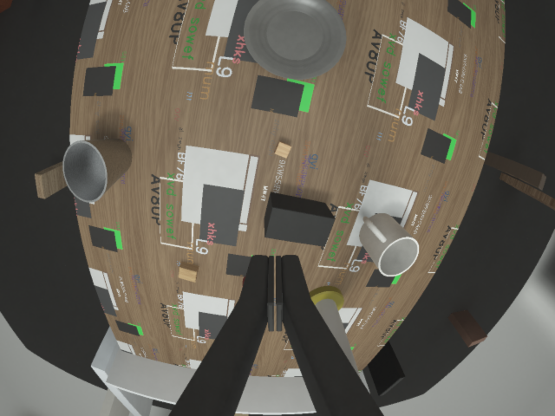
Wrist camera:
Operator: How far is the box @ [297, 220] from the end effector fingertips? I need it in inches. Roughly is fine.
Robot: About 10 in
Operator: From the wrist camera, does the cup @ [91, 166] show up left or right of the gripper?
Robot: Left
Operator: Before approaching the plate @ [295, 37], how far must I move horizontally and vertically to be lined up? I need it in inches. Roughly is fine.
Robot: Right by 1 in, up by 7 in
Operator: gripper to the block @ [188, 271]: go left or go right?
Robot: Left
Operator: How far ahead along the tool axis is the mug @ [395, 252] from the TCP? I need it in inches. Roughly is fine.
Robot: About 10 in
Operator: Is the block @ [282, 149] less than 6.2 in from the gripper's fingertips?
Robot: No
